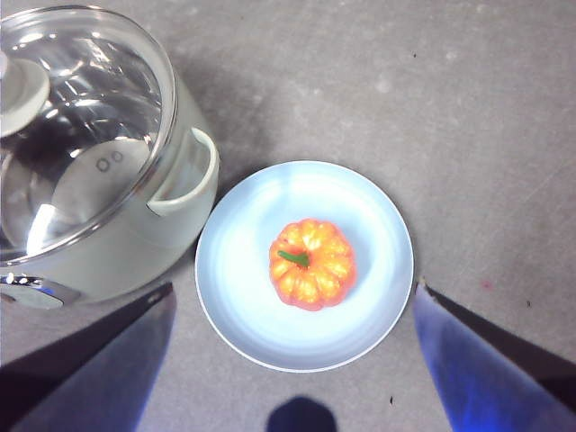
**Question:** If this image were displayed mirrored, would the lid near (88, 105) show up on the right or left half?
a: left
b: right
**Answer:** b

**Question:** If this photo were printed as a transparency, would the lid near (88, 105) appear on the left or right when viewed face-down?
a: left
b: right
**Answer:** b

